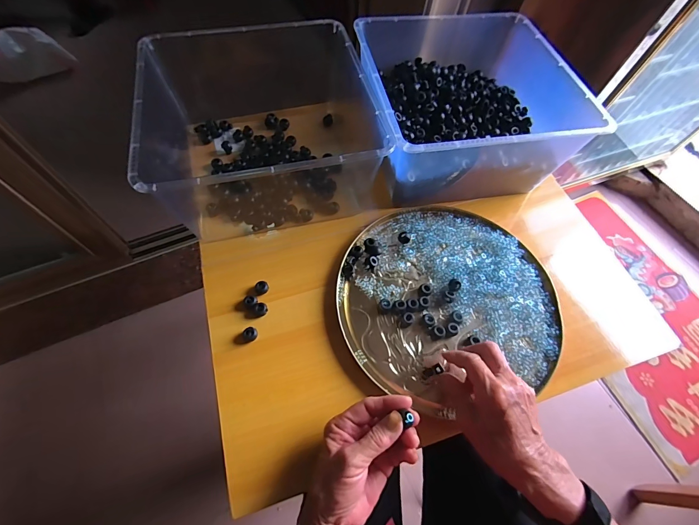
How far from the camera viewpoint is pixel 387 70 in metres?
0.572

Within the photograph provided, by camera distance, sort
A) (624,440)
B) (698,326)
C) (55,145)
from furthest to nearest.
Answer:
(55,145)
(698,326)
(624,440)

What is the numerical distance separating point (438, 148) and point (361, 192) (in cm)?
15.5

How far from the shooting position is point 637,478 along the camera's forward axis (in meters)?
0.838

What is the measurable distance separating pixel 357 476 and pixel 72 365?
0.947 meters

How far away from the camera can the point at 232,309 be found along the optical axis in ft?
1.397

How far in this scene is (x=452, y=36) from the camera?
62.5 centimetres

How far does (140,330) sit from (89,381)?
0.552 feet

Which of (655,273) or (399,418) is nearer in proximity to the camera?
(399,418)

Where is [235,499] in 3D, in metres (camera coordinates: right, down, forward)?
(-0.117, 0.243, 0.333)

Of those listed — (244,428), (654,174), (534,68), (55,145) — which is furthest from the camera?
(55,145)

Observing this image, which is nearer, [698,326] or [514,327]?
[514,327]

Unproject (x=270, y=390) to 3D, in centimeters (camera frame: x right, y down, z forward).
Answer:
(-9.3, 15.2, 38.6)

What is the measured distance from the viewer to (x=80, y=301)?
35.52 inches

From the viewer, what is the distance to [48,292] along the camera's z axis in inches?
34.51

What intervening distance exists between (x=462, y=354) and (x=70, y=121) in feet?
5.990

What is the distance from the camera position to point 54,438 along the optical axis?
0.807 meters

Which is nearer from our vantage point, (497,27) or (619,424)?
(497,27)

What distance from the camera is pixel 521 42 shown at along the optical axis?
557 millimetres

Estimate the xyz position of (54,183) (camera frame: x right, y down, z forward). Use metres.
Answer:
(-0.645, -0.173, 0.711)

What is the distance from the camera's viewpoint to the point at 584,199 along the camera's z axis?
126.3 centimetres

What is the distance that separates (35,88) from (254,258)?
5.049ft

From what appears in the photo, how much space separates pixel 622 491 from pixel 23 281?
1.664 metres
